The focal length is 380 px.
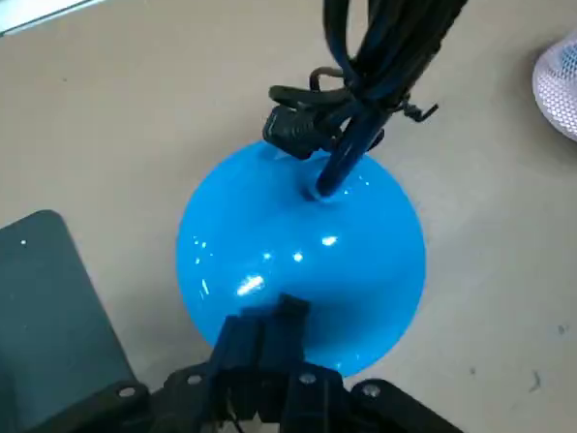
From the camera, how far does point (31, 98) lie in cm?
22.6

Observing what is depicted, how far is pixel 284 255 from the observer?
0.203 m

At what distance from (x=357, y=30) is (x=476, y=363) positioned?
22.5 centimetres

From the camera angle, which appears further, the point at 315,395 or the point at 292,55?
the point at 292,55

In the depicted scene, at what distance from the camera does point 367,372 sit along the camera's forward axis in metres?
0.203

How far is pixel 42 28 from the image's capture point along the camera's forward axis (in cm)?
23.7

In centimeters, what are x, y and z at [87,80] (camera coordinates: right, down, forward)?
(-12.5, -8.4, 23.1)

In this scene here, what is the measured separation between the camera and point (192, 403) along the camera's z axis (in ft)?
0.283

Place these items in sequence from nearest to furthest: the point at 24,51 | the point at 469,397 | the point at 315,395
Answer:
the point at 315,395
the point at 469,397
the point at 24,51

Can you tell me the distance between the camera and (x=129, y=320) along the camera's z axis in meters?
0.199

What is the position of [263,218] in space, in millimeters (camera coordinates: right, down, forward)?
(-14, 1, 207)

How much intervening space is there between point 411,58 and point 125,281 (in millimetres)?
178

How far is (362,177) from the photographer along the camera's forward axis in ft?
0.716

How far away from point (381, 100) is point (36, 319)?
20.2 centimetres

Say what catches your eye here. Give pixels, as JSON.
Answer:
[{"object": "clear cup", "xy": [569, 91]}]

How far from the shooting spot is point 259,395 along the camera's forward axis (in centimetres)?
10.6

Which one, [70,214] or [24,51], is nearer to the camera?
[70,214]

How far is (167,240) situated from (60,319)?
68mm
